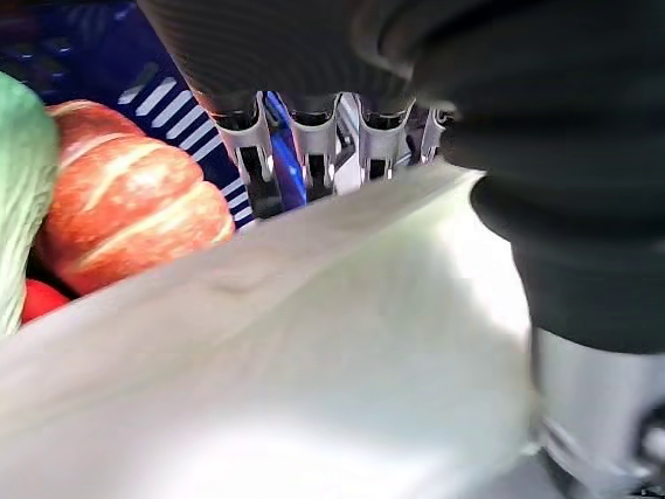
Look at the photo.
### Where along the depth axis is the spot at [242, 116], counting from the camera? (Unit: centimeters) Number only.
9.6

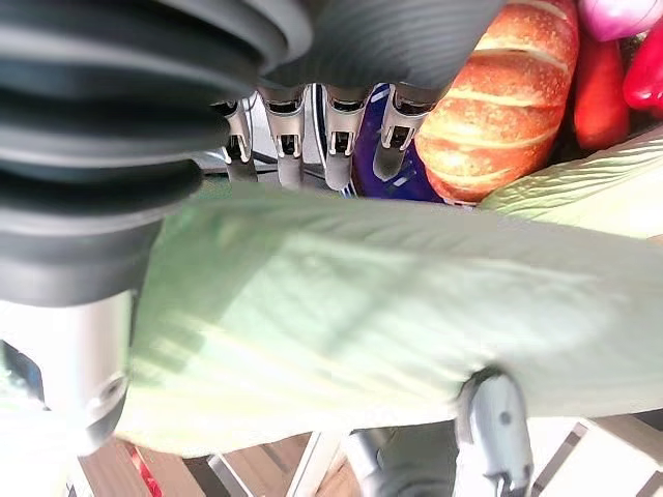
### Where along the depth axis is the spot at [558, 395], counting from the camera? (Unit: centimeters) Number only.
10.2

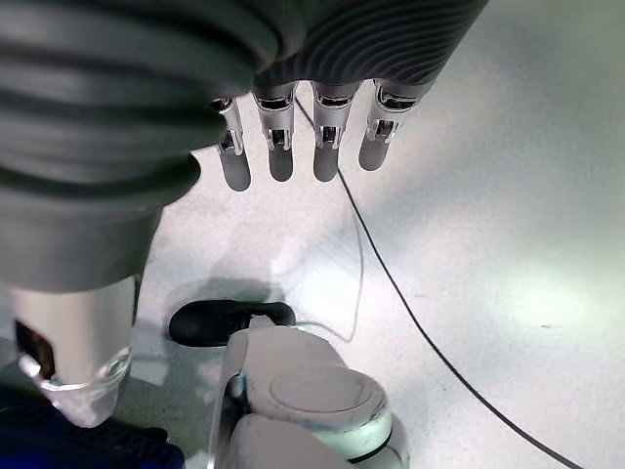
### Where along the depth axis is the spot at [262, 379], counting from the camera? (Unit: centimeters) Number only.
19.1

